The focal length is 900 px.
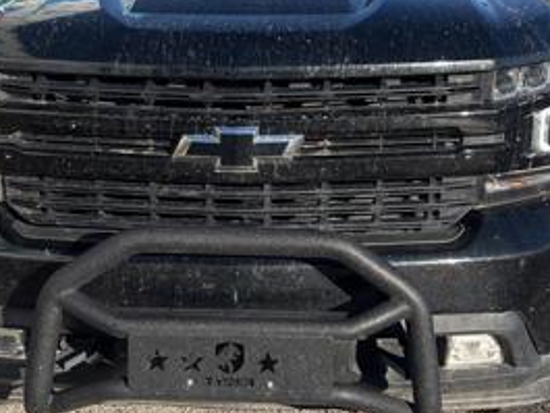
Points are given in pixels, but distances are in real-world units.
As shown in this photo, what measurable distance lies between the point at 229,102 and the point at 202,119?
8 centimetres

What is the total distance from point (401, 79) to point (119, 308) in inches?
34.8

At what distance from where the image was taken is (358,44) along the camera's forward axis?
2.20 metres

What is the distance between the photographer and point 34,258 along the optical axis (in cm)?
225

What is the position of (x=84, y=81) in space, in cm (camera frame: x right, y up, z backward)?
(-48, 31, -221)

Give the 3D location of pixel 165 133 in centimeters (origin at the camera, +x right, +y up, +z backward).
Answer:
(-27, 18, -222)

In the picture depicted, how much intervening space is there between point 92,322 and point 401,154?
2.78ft

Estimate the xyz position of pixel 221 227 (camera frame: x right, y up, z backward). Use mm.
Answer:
(-131, -47, -2208)

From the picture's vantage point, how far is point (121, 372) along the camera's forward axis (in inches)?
88.1

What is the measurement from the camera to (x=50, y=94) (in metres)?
2.24

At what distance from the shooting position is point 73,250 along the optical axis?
2271 millimetres

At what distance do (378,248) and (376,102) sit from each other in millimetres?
356

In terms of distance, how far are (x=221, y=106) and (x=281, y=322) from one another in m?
0.53

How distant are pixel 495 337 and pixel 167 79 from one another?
1.03m

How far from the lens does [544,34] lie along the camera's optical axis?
2408mm

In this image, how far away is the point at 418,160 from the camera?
225 centimetres

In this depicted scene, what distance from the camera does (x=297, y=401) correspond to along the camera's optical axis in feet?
7.23

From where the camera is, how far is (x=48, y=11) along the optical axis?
7.83 ft
